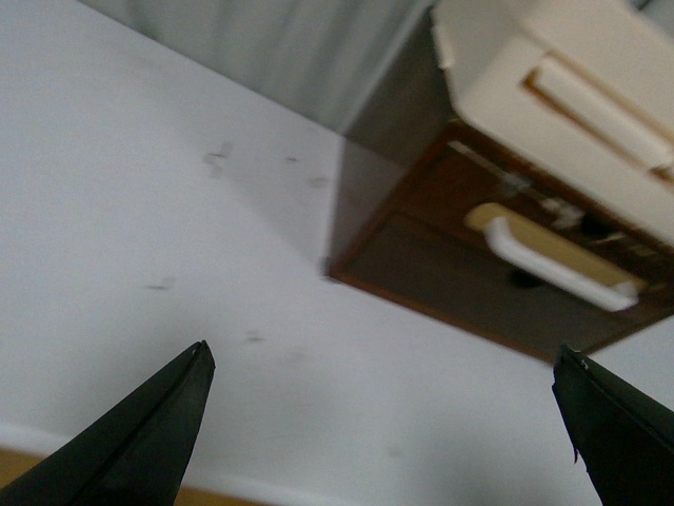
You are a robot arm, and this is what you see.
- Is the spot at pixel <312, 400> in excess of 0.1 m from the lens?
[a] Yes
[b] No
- [a]
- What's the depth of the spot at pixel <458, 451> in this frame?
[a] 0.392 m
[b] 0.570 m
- [a]
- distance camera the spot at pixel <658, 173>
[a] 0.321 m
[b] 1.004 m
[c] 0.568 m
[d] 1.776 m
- [a]
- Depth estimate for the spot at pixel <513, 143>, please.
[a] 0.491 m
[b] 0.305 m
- [b]
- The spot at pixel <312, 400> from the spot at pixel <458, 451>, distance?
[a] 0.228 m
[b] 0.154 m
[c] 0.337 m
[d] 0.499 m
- [b]
